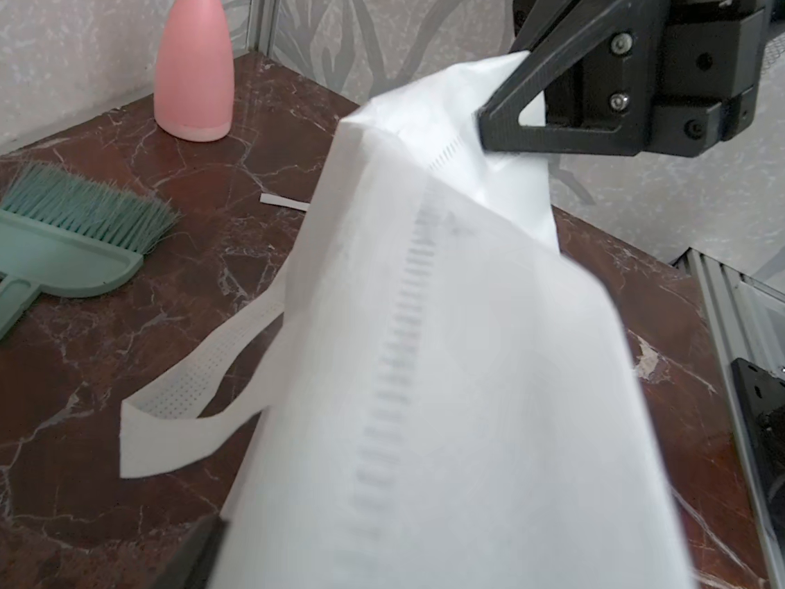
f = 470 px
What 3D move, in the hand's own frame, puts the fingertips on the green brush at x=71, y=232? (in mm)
Left 222 mm, down 50 mm and forward 281 mm
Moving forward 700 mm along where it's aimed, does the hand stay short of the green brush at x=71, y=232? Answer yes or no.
No
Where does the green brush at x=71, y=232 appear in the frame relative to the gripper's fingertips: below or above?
Above
